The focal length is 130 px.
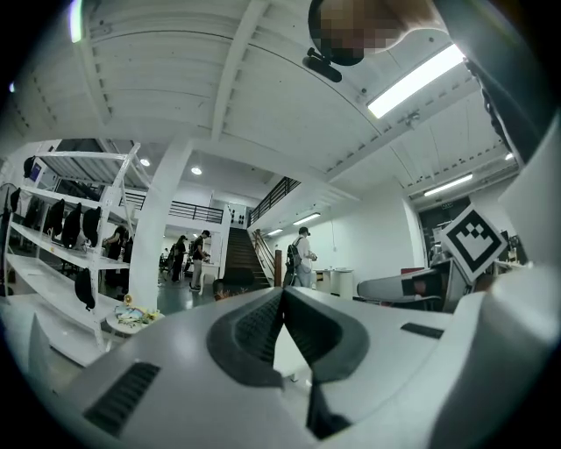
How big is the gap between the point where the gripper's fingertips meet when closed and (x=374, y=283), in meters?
0.121

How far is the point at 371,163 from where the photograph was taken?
201.9cm

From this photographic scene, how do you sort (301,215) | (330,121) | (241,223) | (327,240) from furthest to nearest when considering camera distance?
(241,223) > (301,215) > (327,240) > (330,121)

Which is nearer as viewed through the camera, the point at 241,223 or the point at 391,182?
the point at 391,182

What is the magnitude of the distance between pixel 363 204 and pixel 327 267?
1967 mm

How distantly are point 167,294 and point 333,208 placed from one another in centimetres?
482.5

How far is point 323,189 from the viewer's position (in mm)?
2612

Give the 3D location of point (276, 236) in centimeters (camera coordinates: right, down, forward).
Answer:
(-25.8, 59.2, 596.6)

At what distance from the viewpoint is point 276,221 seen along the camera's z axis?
5000mm

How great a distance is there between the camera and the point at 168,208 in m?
1.222

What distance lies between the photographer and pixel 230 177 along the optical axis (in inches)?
253.92

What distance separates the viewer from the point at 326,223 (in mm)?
3898

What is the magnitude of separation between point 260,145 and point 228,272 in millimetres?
1813

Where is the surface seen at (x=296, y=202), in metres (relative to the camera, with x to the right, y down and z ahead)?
(0.393, -0.577, 3.543)

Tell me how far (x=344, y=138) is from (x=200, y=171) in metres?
6.145

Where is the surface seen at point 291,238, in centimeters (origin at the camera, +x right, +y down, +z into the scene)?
(37.1, 59.5, 528.0)

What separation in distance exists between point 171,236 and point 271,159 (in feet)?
19.476

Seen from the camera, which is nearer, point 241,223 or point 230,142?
point 230,142

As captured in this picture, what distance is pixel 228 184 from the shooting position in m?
6.380

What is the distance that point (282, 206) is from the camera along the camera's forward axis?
386.2 centimetres

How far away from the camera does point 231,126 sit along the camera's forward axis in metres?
1.501

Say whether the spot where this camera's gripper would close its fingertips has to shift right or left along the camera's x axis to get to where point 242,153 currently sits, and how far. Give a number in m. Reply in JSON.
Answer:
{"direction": "left", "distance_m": 0.572}

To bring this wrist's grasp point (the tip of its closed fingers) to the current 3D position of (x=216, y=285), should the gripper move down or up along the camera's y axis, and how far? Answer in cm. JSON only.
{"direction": "down", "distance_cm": 57.5}

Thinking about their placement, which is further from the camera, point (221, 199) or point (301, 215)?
point (221, 199)

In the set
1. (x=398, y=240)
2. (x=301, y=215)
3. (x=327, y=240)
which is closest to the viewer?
(x=398, y=240)

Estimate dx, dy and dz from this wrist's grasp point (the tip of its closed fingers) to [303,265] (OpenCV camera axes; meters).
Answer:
(0.364, 0.674, 2.104)

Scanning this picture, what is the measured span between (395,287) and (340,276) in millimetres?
2957
